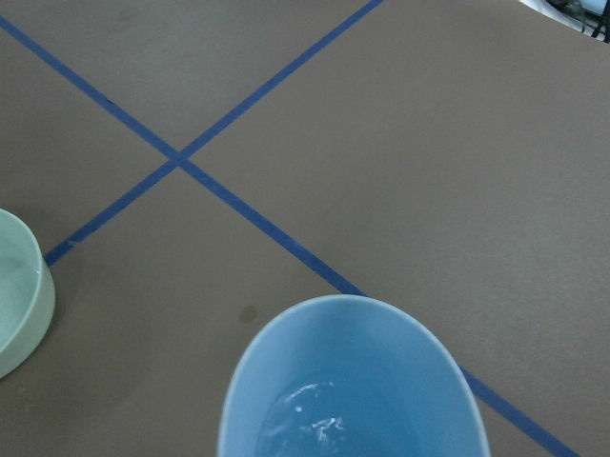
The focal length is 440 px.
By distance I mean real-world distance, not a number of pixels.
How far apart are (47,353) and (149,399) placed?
7.5cm

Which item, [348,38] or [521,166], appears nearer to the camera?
[521,166]

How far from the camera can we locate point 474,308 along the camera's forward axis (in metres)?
0.306

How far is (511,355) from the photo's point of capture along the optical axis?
29.1cm

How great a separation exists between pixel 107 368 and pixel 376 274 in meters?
0.190

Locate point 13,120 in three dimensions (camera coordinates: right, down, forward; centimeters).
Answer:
(-25.2, -9.2, 37.8)

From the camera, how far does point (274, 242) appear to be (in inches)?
12.90

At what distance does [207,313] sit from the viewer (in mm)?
299

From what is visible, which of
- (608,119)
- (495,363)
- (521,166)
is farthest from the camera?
(608,119)

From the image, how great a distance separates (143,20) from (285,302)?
33.7cm

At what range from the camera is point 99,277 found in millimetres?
309

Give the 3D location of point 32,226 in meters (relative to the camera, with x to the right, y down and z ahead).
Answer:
(-0.203, -0.001, 0.328)

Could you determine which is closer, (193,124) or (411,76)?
(193,124)

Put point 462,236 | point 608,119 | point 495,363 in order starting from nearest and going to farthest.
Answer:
point 495,363 < point 462,236 < point 608,119

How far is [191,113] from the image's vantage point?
1.273ft

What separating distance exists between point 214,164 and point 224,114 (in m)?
0.055

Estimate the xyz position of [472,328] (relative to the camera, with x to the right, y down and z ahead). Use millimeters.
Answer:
(114, 70, 299)

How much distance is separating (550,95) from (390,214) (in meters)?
0.211

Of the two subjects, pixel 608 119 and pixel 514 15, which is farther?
pixel 514 15

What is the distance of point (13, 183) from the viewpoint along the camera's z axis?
346mm

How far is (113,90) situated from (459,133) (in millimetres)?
312

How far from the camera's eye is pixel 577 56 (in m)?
0.440

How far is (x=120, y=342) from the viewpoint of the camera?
288mm
